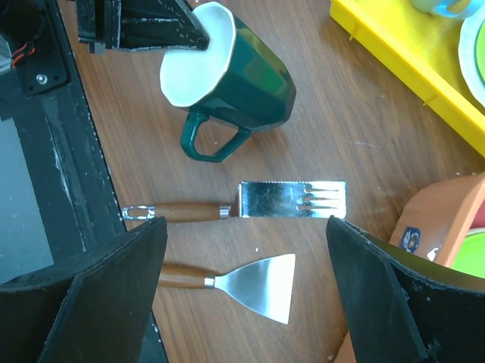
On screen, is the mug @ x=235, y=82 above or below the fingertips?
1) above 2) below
1
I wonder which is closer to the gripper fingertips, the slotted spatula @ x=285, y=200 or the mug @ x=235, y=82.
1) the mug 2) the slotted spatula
1
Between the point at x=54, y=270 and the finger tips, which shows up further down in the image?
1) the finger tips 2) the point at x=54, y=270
2
